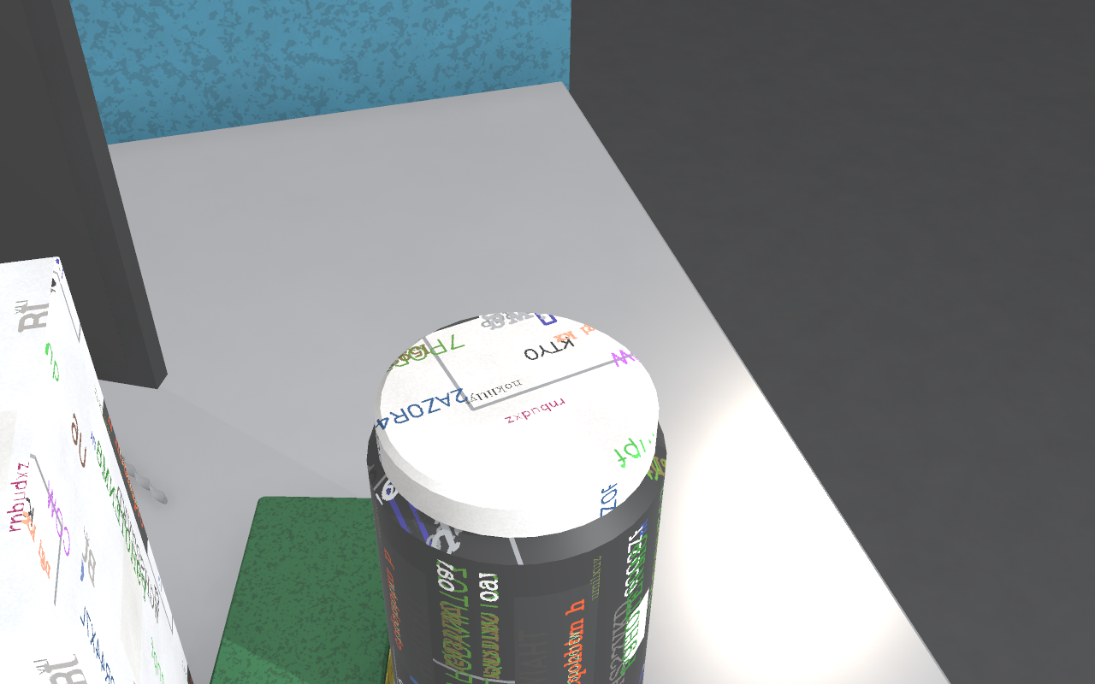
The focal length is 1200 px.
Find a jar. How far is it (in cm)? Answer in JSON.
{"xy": [517, 504], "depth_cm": 31.1}
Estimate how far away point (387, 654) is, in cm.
42.7
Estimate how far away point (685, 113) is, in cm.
257.9
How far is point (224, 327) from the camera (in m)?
0.600
